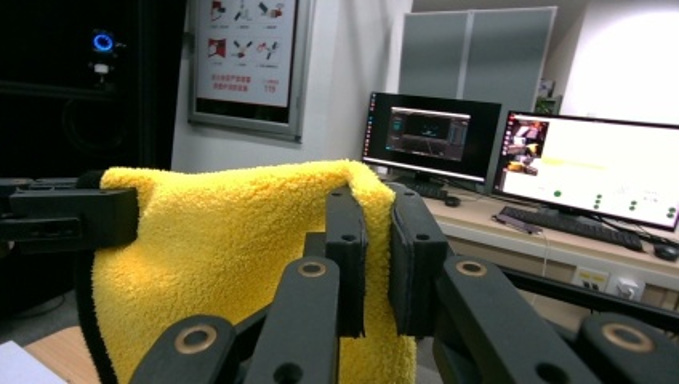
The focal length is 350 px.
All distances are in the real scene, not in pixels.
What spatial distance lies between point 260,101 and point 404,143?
70.6 centimetres

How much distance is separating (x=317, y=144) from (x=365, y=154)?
44.2 cm

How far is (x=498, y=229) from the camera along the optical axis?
1183mm

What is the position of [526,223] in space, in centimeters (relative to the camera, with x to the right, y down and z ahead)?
(66.9, 11.3, 123.8)

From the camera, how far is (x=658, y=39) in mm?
3017

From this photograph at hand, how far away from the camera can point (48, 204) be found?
0.432 feet

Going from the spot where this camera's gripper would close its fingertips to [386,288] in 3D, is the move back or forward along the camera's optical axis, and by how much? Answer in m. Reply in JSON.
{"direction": "back", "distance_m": 0.018}

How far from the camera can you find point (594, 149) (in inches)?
50.72

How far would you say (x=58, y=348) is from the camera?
60.9cm

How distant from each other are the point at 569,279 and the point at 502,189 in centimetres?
49.8

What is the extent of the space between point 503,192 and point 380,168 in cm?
62.3

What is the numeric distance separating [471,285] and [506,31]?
1.864 meters

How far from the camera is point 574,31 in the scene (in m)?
3.387

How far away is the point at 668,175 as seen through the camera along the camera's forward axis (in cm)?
118.0

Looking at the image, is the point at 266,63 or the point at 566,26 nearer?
the point at 266,63

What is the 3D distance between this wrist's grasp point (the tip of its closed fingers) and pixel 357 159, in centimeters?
167.3

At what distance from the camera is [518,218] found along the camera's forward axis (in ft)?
4.181

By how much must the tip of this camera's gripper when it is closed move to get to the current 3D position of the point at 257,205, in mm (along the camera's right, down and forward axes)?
(-40, -1, 21)

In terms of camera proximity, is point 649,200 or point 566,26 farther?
point 566,26

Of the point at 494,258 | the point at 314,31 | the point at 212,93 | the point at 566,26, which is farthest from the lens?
the point at 566,26

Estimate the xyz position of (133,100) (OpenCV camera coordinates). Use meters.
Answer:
(-0.821, -0.368, 1.384)

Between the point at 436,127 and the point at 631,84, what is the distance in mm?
2764

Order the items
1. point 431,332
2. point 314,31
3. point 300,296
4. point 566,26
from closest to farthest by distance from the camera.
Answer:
point 300,296, point 431,332, point 314,31, point 566,26

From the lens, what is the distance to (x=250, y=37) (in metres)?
1.455

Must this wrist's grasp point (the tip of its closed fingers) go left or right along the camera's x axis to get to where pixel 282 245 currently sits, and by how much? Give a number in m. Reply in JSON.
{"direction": "left", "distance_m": 0.031}

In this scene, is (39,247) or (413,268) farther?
(39,247)

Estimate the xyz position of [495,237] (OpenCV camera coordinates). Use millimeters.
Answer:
(525, 154, 1162)
